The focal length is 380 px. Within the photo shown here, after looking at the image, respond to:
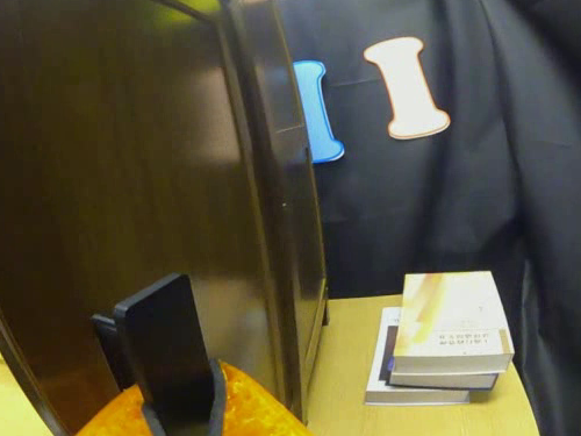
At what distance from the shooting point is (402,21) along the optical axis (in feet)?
2.92

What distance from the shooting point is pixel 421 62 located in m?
0.90

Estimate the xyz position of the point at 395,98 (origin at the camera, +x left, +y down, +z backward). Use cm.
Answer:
(-29.5, -35.0, -92.3)

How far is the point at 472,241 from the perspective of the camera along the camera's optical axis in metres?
0.94

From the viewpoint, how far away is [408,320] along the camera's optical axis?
20.61 inches

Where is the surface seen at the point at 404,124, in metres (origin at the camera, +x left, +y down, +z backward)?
(-0.313, -0.269, -0.931)

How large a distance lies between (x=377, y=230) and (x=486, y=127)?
0.45m

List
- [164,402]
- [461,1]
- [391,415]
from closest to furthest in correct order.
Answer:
[164,402], [391,415], [461,1]

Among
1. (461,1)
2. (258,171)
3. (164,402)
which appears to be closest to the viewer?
(164,402)

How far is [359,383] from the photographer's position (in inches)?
21.11

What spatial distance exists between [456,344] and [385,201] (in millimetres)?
583

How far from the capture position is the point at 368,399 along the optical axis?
48.2 cm

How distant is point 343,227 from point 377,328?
37.6cm

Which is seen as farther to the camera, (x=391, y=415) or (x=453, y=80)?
(x=453, y=80)

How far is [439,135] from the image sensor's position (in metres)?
0.92

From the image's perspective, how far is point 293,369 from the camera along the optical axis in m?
0.38

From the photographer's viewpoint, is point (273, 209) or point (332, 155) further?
point (332, 155)

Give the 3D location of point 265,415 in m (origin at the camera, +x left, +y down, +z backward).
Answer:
(0.004, 0.072, -0.105)

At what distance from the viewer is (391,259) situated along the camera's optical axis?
1.00 meters

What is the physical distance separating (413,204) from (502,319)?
0.54 metres

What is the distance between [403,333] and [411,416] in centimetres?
14.0

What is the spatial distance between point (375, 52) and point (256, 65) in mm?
744
